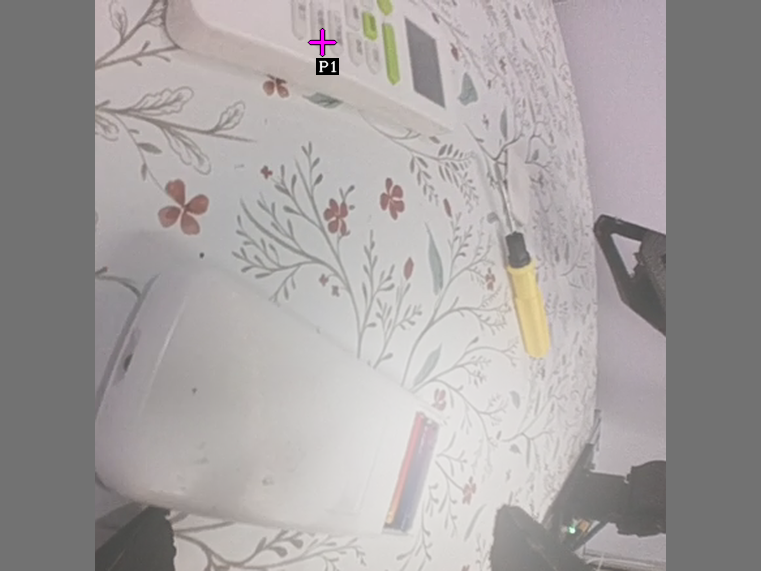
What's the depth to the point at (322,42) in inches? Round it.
Depth: 5 in.
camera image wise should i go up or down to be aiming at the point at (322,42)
Shift up, then it points at the point at (322,42).
